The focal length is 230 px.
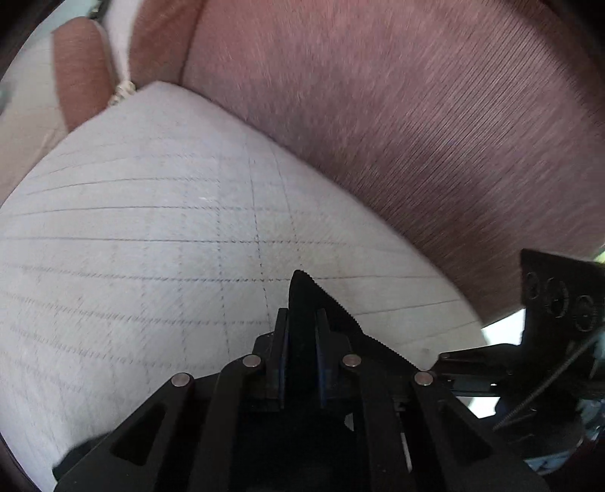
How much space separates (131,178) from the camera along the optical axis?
0.630 ft

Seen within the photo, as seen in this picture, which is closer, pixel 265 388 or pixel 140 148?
pixel 265 388

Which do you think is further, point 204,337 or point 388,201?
point 388,201

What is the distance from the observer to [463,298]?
0.257 m

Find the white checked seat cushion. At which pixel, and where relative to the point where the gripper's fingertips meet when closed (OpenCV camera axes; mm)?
(151, 227), offset (-136, -59, 48)

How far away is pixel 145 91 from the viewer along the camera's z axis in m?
0.264

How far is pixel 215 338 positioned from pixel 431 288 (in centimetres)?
23.6

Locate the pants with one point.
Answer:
(332, 314)

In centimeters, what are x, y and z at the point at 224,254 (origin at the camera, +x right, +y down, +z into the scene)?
(-6.6, 0.0, 19.1)

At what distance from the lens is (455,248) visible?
24.1 cm

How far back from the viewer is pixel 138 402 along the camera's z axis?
116 millimetres

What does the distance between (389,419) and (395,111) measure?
26.0 centimetres

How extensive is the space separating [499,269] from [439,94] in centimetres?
21.5

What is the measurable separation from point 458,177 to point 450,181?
11 mm

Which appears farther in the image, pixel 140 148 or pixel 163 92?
pixel 163 92

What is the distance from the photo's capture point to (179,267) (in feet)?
0.566

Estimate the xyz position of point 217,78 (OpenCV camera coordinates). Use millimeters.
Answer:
(-141, -295, 291)

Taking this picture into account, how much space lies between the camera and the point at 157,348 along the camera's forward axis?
0.140 meters

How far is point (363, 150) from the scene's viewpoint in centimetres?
24.7
